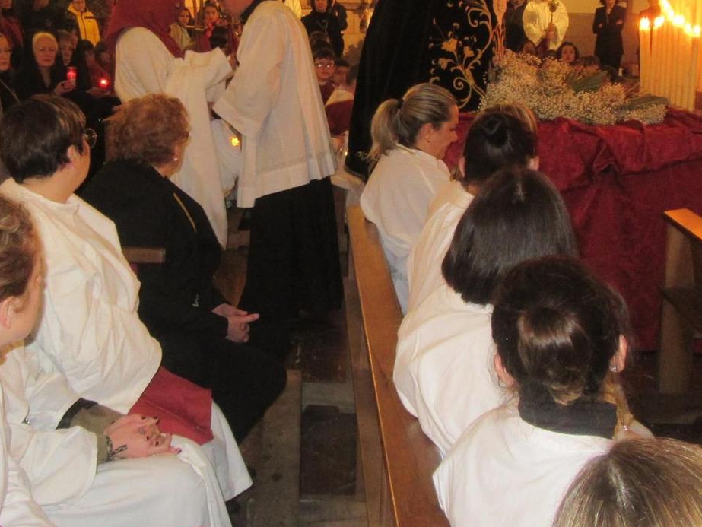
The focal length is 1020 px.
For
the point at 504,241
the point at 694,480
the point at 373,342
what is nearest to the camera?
the point at 694,480

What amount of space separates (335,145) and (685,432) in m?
2.44

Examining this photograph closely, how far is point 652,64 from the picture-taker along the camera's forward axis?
18.2ft

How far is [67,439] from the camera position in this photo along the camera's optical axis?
2.38m

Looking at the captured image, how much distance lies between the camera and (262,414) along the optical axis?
3494mm

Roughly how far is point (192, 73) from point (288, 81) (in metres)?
0.51

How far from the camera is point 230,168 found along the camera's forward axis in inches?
206

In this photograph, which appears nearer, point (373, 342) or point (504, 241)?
point (504, 241)

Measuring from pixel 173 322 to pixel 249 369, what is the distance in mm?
293

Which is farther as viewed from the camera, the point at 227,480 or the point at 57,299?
the point at 227,480

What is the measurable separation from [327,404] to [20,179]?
191 centimetres

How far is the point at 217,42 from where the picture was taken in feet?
22.3

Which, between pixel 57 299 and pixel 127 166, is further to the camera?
pixel 127 166

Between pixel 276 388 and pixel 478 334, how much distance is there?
1363mm

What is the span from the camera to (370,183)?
389 centimetres

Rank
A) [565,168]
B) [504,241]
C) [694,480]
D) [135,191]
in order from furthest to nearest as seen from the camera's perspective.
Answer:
[565,168]
[135,191]
[504,241]
[694,480]

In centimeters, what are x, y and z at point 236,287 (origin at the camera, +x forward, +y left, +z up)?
(551, 62, -12)

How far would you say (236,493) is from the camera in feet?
10.3

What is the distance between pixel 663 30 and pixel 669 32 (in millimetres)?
114

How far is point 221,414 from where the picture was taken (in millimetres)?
3111

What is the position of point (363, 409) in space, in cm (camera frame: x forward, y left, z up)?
(307, -4, -43)

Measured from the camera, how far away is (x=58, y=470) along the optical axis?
7.69 ft

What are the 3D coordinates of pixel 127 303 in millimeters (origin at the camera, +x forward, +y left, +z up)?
(2729, 599, -104)
